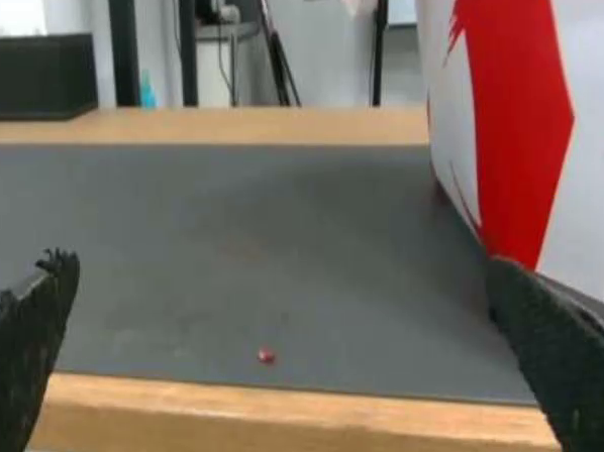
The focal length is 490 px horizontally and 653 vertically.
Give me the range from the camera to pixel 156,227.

About 37.9 centimeters.

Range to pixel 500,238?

Its depth is about 25.9 centimeters.

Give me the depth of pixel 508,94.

Close to 23.4 centimeters.

